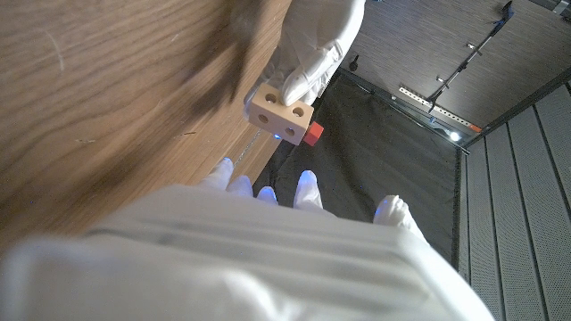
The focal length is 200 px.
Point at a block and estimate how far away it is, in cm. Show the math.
Pixel: (280, 112)
Edges: (251, 99), (307, 127)
Apparent size = sqrt((307 - 251)^2 + (127 - 99)^2) = 63 px
Physical size ≈ 6.3 cm
Distance = focal length * physical size / apparent size = 200 * 6.3 / 63 = 20.0 cm
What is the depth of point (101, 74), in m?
0.138
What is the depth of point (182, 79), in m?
0.206
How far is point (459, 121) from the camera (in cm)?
201.1
